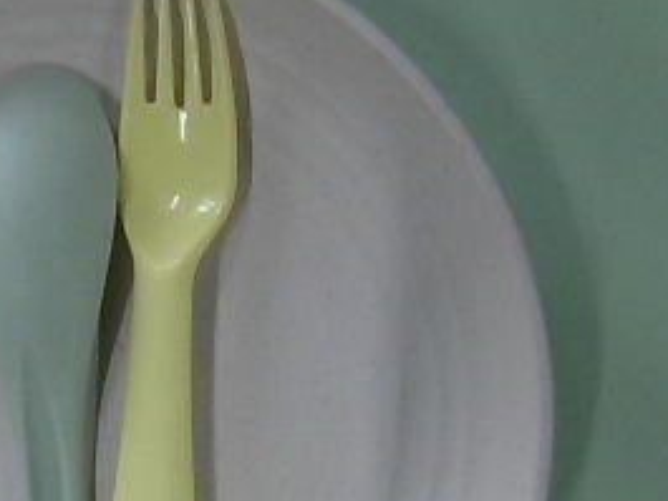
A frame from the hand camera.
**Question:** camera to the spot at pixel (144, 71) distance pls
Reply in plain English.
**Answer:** I'd estimate 9.7 inches.

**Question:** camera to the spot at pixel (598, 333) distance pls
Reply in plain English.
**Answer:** I'd estimate 10.0 inches.

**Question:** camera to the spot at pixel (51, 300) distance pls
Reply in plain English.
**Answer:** I'd estimate 9.3 inches.

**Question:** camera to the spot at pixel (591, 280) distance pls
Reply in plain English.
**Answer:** I'd estimate 10.0 inches.

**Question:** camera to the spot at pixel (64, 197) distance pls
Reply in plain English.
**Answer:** I'd estimate 9.3 inches.

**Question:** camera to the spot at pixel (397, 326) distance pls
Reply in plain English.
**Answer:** I'd estimate 9.7 inches.

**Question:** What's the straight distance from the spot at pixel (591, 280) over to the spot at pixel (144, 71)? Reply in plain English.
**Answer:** roughly 4.0 inches

